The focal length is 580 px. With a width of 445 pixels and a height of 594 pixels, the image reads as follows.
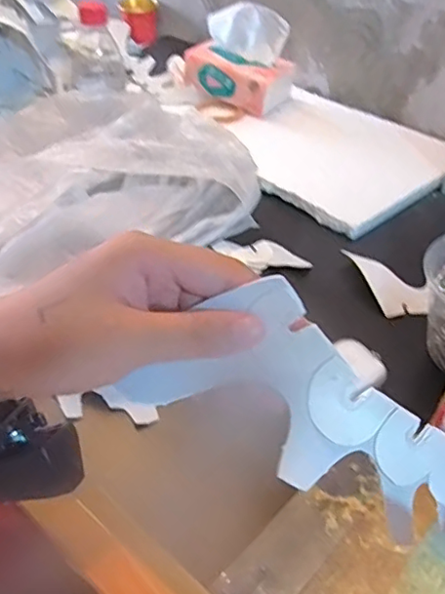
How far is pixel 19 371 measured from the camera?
0.231 m

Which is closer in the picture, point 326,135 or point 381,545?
point 381,545

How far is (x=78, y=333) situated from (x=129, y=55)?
0.786m

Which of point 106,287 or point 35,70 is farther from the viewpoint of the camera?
point 35,70

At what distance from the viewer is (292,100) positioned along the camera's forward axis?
88.7 centimetres

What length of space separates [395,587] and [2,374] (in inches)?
11.11

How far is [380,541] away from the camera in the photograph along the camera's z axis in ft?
1.255

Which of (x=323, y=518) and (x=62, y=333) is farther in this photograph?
(x=323, y=518)

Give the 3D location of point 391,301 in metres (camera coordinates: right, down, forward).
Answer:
(0.165, 0.005, 0.565)

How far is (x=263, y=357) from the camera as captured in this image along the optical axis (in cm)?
23.9

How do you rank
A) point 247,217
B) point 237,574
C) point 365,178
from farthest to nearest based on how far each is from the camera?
point 365,178, point 247,217, point 237,574

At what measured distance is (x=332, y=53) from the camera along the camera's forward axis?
883 millimetres

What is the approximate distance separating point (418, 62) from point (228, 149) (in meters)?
0.347

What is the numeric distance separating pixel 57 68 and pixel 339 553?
26.71 inches

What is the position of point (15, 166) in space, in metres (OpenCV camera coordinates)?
(-0.206, -0.129, 0.585)

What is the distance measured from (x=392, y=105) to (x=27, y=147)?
1.700 ft

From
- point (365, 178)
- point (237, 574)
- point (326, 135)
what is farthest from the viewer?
point (326, 135)

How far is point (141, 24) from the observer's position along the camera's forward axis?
3.445ft

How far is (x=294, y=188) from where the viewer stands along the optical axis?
27.54 inches

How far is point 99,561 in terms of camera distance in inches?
14.11

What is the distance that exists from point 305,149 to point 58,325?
23.95 inches

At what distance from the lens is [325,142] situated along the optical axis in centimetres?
79.2

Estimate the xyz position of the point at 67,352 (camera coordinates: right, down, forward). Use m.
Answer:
(-0.061, 0.022, 0.228)
